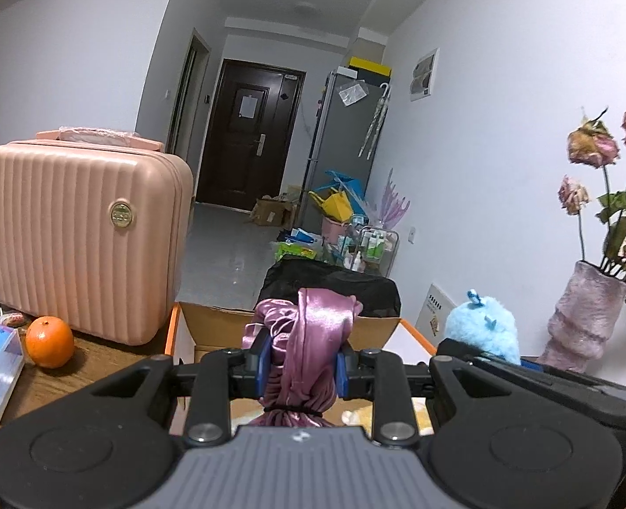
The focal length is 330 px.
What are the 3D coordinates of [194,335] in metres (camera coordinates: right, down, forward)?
(-0.153, 0.104, 0.396)

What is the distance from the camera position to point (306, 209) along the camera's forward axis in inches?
116.52

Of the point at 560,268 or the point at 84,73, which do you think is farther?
the point at 84,73

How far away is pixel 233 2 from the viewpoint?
2.989m

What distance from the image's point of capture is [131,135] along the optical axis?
0.350 m

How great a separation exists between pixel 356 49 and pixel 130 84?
7.873 feet

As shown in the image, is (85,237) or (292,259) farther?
(292,259)

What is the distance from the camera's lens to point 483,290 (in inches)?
43.29

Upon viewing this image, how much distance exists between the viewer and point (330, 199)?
258.2 cm

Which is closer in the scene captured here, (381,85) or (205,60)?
(381,85)

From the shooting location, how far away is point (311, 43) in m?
3.819

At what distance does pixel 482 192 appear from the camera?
119.8cm

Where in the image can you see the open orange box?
(180, 335)

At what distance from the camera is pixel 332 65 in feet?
13.217

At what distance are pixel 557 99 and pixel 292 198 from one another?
3791mm

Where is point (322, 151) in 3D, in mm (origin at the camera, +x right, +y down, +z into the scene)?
(85, -892, 2777)

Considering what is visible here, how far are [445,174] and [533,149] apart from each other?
0.643 m

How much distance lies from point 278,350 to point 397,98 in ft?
8.953
